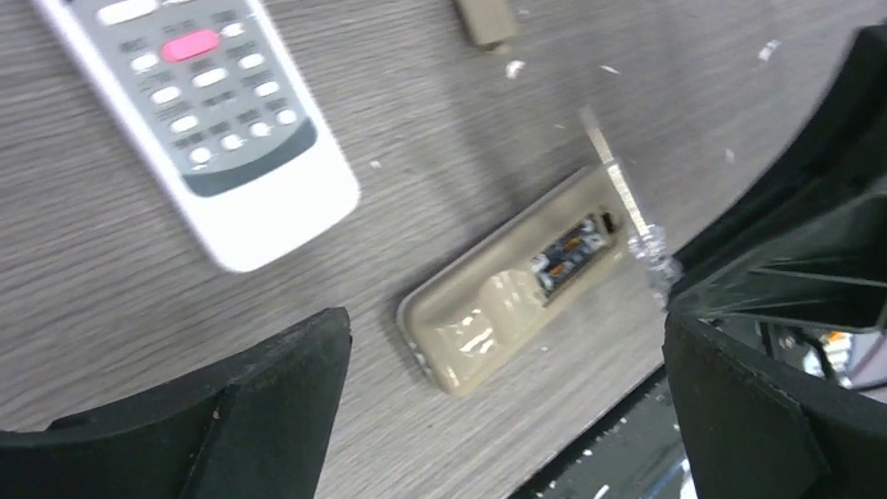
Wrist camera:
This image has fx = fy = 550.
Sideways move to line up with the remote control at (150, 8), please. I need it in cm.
left: 10.0 cm
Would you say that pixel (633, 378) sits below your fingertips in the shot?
yes
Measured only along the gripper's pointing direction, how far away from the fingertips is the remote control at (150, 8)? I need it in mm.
~71 mm
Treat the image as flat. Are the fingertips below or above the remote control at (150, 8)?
below
